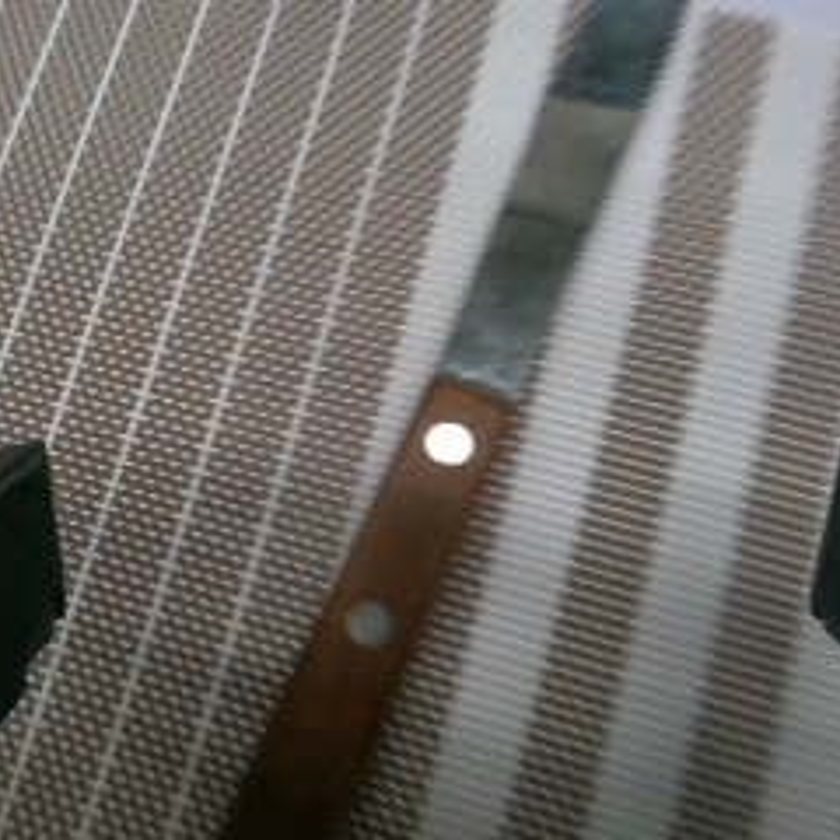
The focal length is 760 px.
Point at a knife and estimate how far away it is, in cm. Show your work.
Position in the image: (295, 796)
Opposite edges: (421, 405), (501, 440)
Apparent span = √((501 - 421)² + (440 - 405)²) = 87 px
True span ≈ 1.2 cm
Distance = focal length × true span / apparent span = 760 × 1.2 / 87 = 10.5 cm
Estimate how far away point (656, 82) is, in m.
0.123
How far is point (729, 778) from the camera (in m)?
0.107
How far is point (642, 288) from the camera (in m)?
0.118
